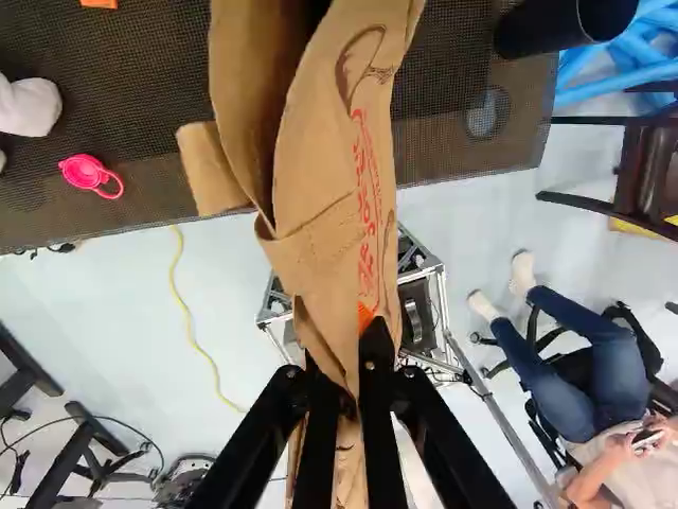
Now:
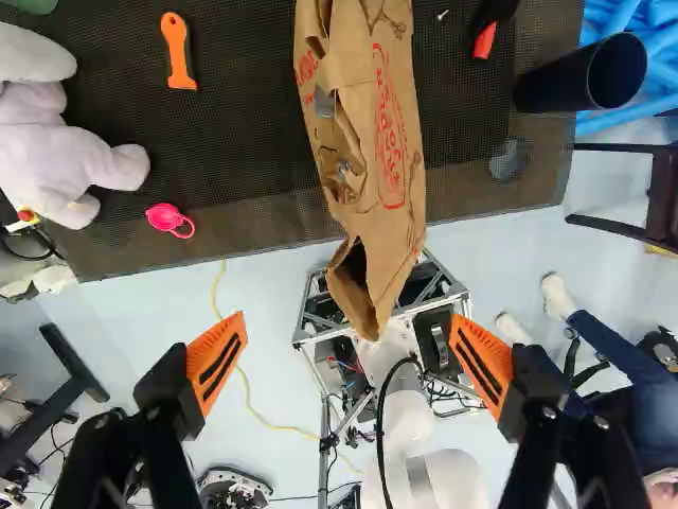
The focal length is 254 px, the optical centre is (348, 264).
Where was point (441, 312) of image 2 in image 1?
[415, 286]
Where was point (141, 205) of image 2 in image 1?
[54, 156]
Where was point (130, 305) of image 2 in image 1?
[76, 289]
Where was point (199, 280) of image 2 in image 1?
[154, 260]
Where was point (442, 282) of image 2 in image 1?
[416, 256]
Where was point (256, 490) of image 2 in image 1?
hidden
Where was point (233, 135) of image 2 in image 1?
[162, 66]
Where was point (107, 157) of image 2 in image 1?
[4, 93]
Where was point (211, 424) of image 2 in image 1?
[178, 414]
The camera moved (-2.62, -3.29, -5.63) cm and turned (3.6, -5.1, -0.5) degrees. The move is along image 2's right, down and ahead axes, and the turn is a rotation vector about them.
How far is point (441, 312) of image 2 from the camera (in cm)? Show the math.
In image 1: (415, 286)
Lens distortion: small
Corrected for the turn = (415, 286) rotated by (-3.6, 5.1, 0.5) degrees = (440, 304)
Parallax in y = 304 - 312 = -8 px, too small to triangulate
Depth ≈ 79.2 cm
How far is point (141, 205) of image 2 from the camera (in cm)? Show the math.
In image 1: (54, 156)
Lens distortion: too large to triangulate
Depth ≈ 49.4 cm
